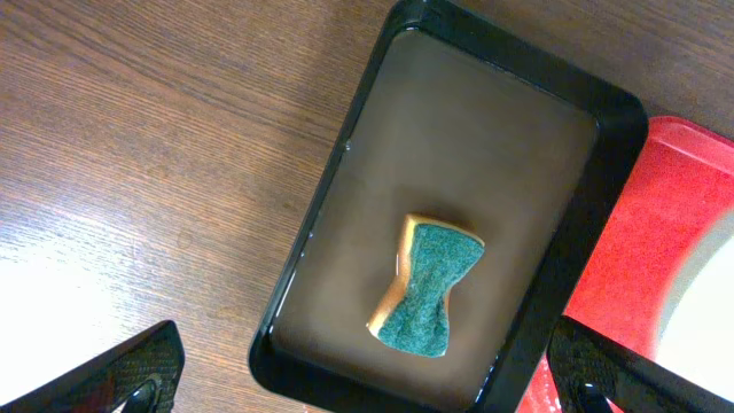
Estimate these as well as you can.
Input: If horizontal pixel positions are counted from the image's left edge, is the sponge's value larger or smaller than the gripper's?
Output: Larger
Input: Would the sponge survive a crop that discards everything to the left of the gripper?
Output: Yes
